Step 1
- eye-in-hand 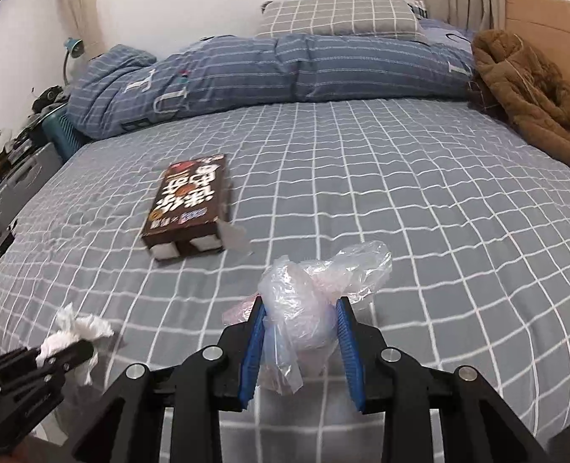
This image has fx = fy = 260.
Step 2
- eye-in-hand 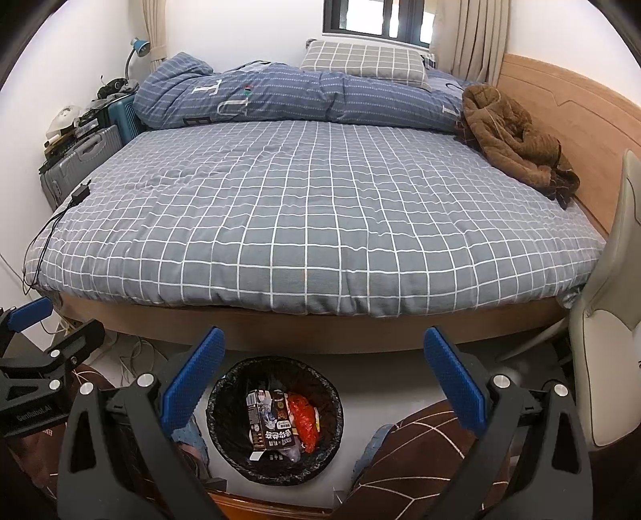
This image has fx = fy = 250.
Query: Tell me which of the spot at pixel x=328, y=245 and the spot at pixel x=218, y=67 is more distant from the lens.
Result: The spot at pixel x=218, y=67.
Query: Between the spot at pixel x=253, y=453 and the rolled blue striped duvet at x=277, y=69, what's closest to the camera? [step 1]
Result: The spot at pixel x=253, y=453.
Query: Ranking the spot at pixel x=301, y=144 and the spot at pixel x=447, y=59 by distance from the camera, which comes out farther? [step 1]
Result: The spot at pixel x=447, y=59.
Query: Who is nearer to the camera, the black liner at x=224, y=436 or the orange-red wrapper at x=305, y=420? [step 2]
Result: The black liner.
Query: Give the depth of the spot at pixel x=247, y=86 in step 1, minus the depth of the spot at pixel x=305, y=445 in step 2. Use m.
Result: 0.197 meters.
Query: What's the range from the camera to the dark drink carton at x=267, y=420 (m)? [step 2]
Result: 0.471 meters.
